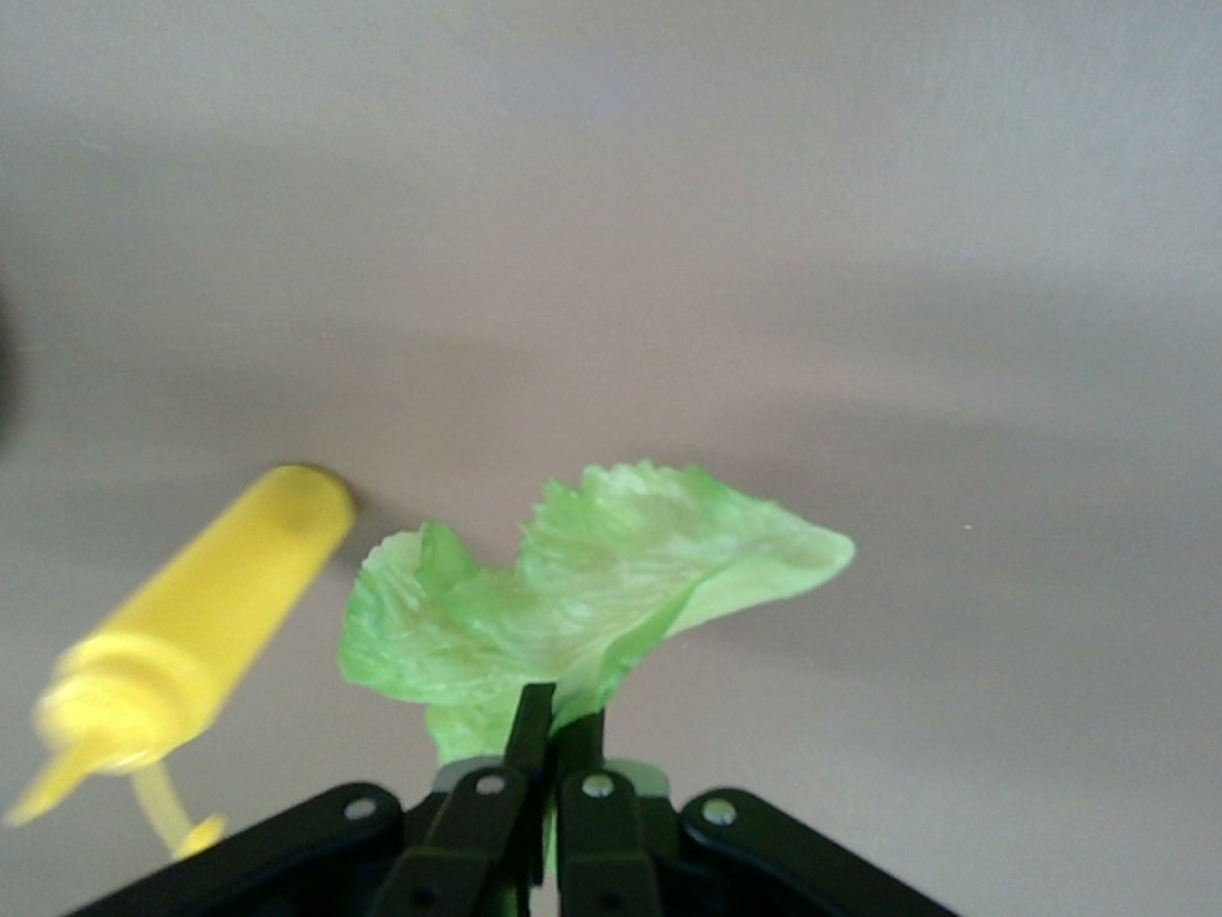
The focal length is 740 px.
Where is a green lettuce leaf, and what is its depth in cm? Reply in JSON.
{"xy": [638, 554], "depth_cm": 15.5}
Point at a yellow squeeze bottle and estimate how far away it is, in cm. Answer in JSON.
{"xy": [142, 686], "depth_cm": 23.0}
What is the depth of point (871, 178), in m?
0.285
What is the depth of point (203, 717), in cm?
24.4
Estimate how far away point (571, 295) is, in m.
0.311
